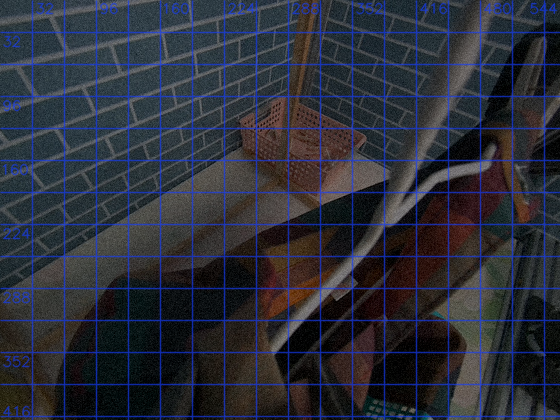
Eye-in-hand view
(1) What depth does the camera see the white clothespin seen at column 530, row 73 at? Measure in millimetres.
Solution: 210 mm.
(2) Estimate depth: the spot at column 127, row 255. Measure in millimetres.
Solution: 440 mm.
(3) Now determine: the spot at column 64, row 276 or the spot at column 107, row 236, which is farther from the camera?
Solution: The spot at column 107, row 236.
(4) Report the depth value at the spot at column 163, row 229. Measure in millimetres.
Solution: 489 mm.
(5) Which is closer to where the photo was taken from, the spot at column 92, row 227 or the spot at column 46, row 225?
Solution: The spot at column 46, row 225.
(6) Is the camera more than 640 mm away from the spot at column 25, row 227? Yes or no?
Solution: No.
